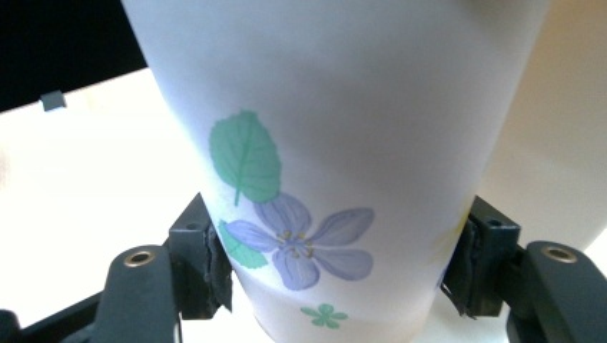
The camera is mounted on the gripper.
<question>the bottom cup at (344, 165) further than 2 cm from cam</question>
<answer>yes</answer>
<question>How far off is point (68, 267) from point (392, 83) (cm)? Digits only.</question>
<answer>21.7</answer>
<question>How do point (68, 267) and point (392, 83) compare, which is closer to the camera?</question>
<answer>point (392, 83)</answer>
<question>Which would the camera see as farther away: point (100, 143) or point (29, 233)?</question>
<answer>point (100, 143)</answer>
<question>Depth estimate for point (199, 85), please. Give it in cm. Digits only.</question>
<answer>4.1</answer>
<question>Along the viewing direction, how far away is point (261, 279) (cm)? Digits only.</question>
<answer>6.6</answer>
